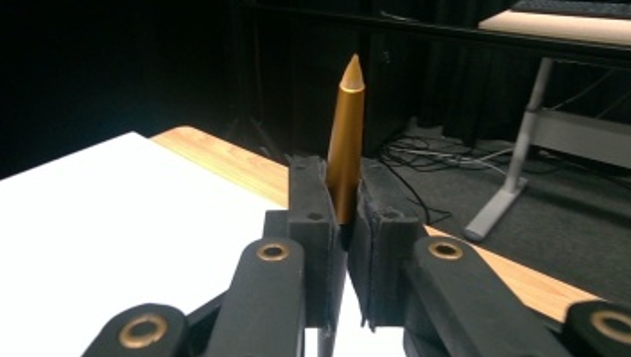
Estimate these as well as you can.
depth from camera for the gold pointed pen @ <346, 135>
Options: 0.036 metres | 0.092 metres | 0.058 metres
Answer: 0.092 metres
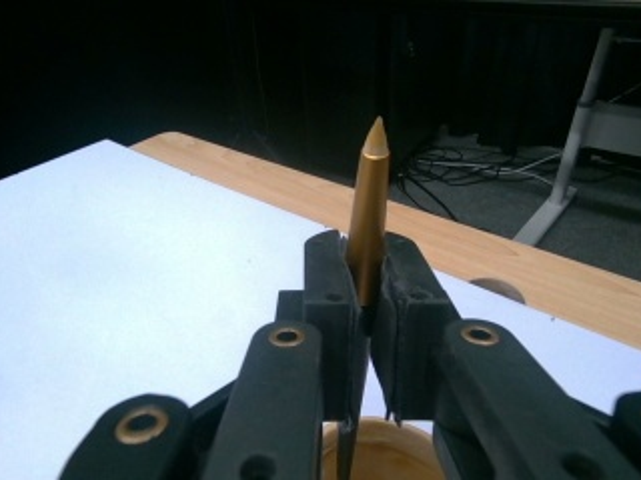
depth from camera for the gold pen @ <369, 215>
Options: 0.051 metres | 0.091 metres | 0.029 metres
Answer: 0.091 metres
